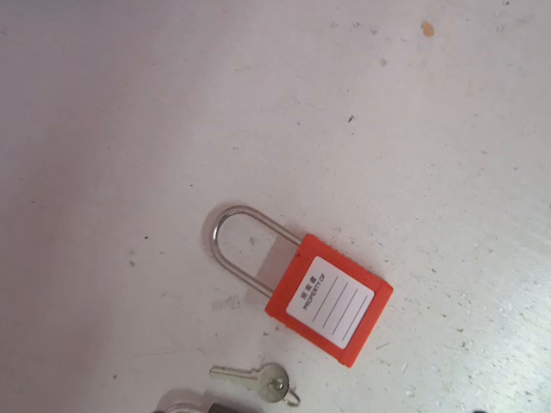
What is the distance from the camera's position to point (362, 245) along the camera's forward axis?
18.3 cm

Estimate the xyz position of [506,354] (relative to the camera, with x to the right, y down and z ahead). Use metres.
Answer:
(0.110, 0.066, 0.166)

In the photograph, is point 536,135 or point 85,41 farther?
point 85,41

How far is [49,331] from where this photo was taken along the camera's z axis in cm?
20.8

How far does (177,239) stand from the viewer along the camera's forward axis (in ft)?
0.656

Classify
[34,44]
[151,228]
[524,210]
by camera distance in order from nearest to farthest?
[524,210]
[151,228]
[34,44]

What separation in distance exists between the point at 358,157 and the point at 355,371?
0.323 feet

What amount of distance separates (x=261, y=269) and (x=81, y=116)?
12.3 cm

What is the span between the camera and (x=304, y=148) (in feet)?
0.630

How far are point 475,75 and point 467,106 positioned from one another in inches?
0.58

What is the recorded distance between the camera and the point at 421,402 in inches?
6.74

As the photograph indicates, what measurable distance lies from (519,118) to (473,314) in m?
0.092

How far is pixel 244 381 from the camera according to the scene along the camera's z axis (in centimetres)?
18.6

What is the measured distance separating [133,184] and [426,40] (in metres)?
0.165

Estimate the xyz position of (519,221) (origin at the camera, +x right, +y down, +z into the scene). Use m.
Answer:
(0.118, 0.007, 0.170)

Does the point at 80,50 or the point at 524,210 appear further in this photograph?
the point at 80,50

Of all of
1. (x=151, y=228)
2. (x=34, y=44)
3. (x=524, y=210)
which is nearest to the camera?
(x=524, y=210)

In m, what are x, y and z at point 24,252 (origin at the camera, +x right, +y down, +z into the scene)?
(-0.130, 0.023, 0.214)

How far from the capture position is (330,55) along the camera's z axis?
19.3cm

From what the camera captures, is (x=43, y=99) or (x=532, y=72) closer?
(x=532, y=72)

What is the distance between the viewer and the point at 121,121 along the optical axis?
0.211m

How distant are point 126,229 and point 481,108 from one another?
0.618 ft

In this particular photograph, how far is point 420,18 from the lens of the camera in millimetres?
187
